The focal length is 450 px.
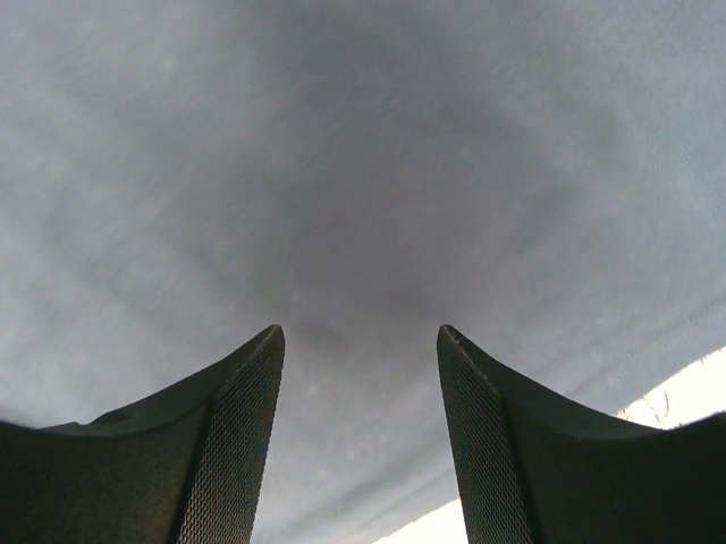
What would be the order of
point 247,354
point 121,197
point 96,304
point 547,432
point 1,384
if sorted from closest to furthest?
point 547,432 < point 247,354 < point 121,197 < point 96,304 < point 1,384

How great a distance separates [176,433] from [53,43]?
0.11 meters

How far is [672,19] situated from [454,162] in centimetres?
6.2

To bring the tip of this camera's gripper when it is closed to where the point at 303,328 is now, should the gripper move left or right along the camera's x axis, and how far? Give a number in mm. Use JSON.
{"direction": "left", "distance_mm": 20}

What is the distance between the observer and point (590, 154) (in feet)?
0.42

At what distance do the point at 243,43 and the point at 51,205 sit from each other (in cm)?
8.1

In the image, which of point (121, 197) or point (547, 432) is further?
point (121, 197)

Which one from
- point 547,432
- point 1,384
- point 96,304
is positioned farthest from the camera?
point 1,384

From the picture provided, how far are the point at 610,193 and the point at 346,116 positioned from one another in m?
0.08

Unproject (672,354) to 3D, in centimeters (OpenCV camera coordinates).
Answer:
(11.6, 2.9, 16.5)

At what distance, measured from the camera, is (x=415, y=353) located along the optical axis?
6.58 inches

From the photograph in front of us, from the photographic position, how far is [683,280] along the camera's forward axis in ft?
0.49

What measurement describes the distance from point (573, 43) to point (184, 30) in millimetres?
100

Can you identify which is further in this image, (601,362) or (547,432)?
(601,362)

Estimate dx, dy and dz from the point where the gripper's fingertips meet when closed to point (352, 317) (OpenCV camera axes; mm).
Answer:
(-3, -5, 10)

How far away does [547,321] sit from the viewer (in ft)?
0.52

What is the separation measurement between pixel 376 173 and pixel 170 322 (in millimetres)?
93

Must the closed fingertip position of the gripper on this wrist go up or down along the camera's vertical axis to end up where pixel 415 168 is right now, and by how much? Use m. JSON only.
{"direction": "up", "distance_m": 0.051}

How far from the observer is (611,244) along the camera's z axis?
142 millimetres

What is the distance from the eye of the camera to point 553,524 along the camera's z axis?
0.207 ft

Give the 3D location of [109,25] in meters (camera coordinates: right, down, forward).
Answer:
(-0.065, -0.065, 0.113)

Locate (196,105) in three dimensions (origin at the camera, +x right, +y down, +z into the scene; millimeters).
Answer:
(-46, -48, 123)

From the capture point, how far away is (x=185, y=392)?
8.8 centimetres

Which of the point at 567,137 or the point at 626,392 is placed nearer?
the point at 567,137

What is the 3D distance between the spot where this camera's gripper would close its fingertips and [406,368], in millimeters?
33

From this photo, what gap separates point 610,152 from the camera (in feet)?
0.42

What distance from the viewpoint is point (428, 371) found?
0.563ft
